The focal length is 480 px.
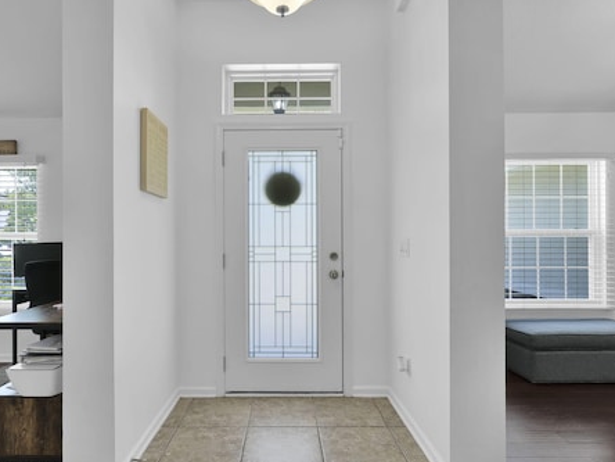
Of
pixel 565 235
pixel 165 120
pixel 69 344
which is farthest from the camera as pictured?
pixel 565 235

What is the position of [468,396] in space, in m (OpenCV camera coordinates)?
(0.75, 0.78, 2.28)

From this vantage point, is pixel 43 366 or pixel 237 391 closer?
pixel 43 366

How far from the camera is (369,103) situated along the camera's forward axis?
3.68 meters

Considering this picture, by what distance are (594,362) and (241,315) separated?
283 cm

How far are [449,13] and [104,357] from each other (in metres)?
2.30

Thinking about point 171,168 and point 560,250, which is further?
point 560,250

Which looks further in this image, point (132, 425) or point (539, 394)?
point (539, 394)

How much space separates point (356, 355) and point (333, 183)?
132cm

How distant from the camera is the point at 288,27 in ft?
12.0

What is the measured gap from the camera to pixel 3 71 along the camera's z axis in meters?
3.84

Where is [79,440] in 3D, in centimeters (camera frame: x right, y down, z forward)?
(-107, 98, 218)

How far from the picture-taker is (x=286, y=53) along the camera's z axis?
3659mm

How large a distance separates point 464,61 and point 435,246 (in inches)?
35.7

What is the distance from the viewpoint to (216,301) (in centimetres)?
359

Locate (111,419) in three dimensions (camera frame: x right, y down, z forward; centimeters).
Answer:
(-92, 89, 219)

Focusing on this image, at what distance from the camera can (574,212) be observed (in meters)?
4.82

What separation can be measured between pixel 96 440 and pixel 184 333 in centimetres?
140

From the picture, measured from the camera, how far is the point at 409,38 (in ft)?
9.99

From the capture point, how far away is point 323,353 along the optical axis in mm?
3621

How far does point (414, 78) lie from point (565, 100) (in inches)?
94.3

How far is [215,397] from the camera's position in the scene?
3.54 m

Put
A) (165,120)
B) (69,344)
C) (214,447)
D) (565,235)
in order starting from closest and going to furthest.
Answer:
1. (69,344)
2. (214,447)
3. (165,120)
4. (565,235)
